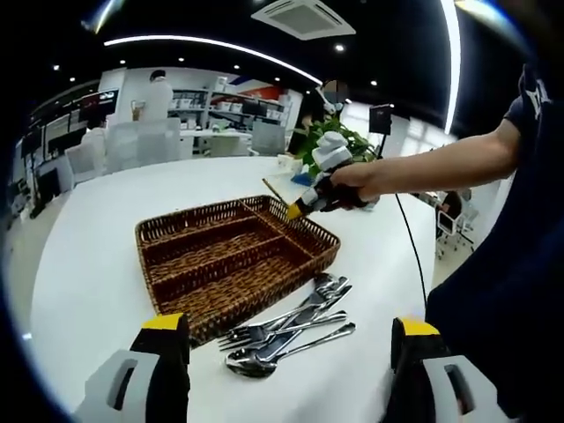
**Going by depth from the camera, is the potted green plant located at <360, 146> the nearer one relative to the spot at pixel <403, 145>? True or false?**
True.

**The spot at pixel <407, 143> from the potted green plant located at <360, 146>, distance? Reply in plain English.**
Estimated: 16.2 ft.

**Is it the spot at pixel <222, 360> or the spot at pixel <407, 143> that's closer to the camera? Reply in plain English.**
the spot at pixel <222, 360>

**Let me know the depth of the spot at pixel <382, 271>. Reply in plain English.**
It's 1.3 ft away.

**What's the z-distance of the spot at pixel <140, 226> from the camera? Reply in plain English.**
Estimated at 0.9 ft.

